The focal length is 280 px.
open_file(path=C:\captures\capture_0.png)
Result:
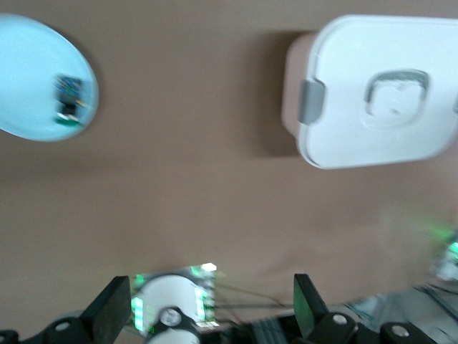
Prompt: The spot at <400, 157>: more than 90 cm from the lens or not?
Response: No

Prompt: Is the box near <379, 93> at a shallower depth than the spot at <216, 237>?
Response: Yes

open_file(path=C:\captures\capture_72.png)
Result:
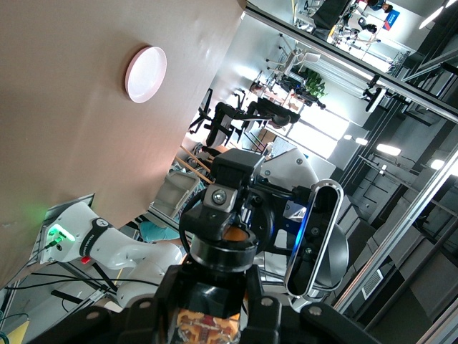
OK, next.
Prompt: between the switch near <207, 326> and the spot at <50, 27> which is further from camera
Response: The spot at <50, 27>

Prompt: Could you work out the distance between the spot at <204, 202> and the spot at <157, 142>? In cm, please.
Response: 114.0 cm

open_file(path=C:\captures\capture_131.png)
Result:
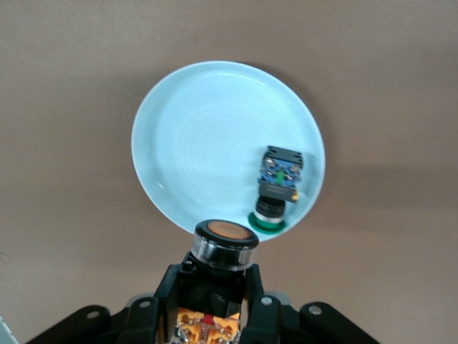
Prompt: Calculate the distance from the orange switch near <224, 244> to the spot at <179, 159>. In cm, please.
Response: 16.3 cm

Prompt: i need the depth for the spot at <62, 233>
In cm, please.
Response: 37.5 cm

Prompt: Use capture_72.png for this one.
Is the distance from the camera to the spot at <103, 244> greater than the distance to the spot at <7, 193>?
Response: Yes

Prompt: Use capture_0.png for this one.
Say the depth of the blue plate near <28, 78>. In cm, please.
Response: 44.3 cm

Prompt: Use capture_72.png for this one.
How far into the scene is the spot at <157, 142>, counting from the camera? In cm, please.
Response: 124.2 cm

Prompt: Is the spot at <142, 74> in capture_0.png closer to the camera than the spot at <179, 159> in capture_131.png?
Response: No

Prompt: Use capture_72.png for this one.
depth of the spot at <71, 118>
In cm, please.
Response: 70.3 cm

